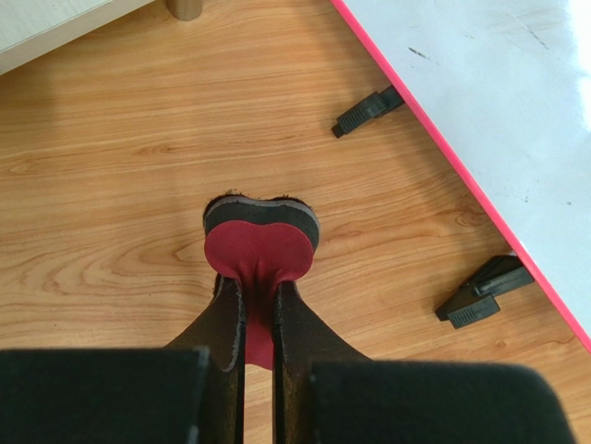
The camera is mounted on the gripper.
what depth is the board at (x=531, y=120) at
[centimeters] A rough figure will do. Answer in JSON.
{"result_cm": 24}

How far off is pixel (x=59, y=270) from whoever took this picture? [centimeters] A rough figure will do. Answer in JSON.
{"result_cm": 22}

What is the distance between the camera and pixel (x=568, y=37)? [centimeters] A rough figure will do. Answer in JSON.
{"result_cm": 23}

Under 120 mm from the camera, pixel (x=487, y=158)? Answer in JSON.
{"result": false}

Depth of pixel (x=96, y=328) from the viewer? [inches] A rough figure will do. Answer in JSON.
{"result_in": 9}

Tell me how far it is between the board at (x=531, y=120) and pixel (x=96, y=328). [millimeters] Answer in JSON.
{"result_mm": 279}

